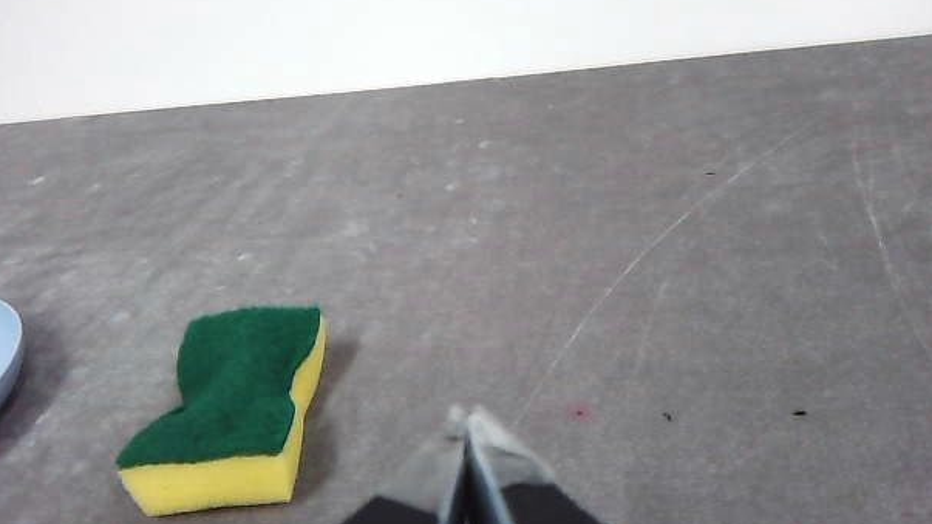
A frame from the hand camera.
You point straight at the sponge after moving 9.4 centimeters left and 8.1 centimeters down.
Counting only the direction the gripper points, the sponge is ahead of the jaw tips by 11.6 centimeters.
